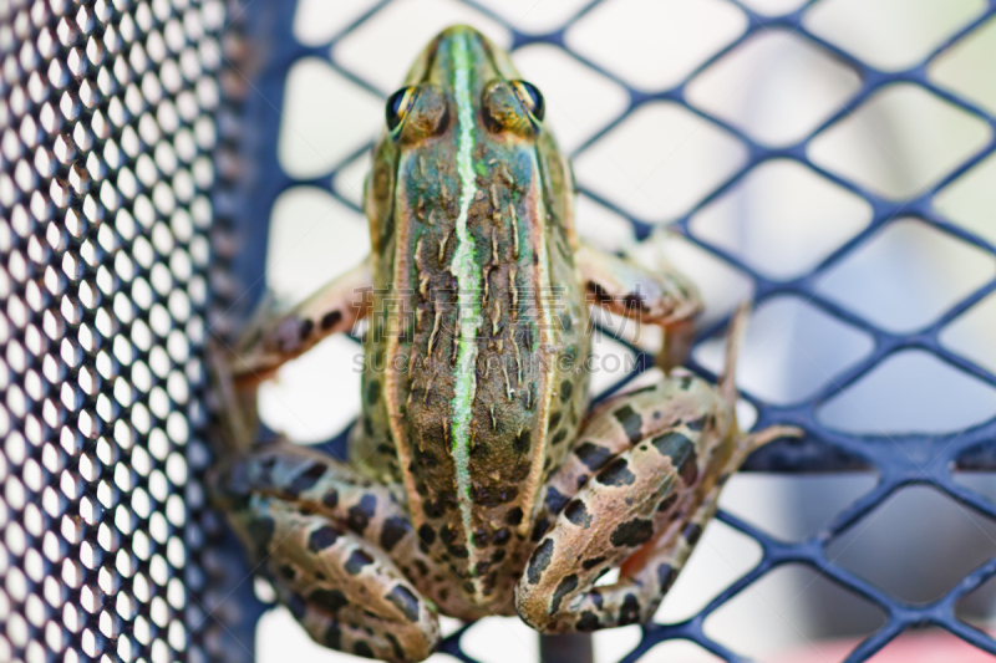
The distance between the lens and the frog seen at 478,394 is 14.2 cm.
